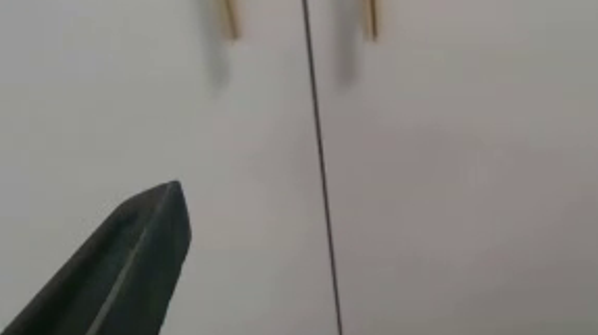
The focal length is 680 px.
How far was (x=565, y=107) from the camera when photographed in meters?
0.449

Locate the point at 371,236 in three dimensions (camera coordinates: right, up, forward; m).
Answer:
(0.059, -0.055, 0.537)

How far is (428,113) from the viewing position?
462 millimetres

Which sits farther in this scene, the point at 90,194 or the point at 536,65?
the point at 90,194

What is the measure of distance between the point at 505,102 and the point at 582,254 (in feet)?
0.550

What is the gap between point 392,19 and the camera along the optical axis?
42.4cm

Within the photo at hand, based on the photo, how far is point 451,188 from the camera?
0.501 metres

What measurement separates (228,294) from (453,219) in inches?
8.12

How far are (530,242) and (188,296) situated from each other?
294mm

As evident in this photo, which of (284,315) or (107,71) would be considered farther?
(284,315)

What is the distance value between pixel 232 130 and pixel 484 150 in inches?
7.01

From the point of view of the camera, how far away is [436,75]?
445 mm

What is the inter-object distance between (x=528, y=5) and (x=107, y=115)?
286mm

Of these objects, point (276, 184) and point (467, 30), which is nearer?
point (467, 30)

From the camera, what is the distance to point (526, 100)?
44.9 centimetres

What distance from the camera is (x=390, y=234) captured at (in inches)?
21.07

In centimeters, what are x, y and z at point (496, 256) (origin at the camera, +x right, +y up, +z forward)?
(16.4, -7.3, 54.0)

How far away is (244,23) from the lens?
436 millimetres

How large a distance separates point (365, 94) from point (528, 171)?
0.445ft

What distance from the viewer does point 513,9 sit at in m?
0.411

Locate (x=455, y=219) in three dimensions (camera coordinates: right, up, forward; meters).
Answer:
(0.123, -0.040, 0.520)
